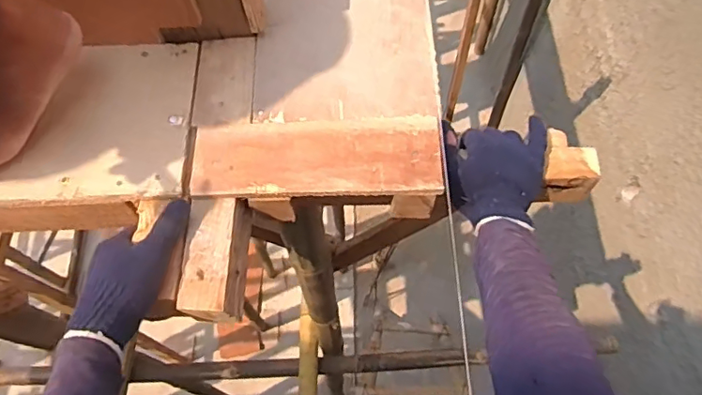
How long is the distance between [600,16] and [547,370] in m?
2.415

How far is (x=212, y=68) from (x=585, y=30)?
96.84 inches

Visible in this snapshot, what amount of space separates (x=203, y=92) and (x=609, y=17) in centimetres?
231.7

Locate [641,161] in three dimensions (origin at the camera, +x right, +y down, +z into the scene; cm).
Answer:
(114.4, -14.1, 213.0)

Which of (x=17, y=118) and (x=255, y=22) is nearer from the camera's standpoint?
(x=17, y=118)

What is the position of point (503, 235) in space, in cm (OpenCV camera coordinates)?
(15.9, 3.9, 56.1)

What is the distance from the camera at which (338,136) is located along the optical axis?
1.854ft

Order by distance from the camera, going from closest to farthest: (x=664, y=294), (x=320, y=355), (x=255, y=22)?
(x=255, y=22) < (x=320, y=355) < (x=664, y=294)

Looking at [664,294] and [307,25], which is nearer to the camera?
[307,25]

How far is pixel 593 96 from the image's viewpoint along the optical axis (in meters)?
2.543

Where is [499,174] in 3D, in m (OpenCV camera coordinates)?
(0.163, -0.026, 0.592)

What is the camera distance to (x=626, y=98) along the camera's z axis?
2.246m

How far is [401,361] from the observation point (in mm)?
1754

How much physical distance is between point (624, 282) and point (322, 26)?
7.026ft

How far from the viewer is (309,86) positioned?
603mm

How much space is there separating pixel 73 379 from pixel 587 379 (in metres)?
0.398

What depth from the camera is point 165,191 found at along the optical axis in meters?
0.549

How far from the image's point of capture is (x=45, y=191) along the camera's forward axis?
1.819 feet

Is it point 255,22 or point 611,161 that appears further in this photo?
point 611,161

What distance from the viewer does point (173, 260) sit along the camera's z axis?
0.520 meters

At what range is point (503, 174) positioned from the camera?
59.1 centimetres

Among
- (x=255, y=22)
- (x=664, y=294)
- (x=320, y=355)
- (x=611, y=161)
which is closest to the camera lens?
(x=255, y=22)

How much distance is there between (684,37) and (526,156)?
163.7 cm
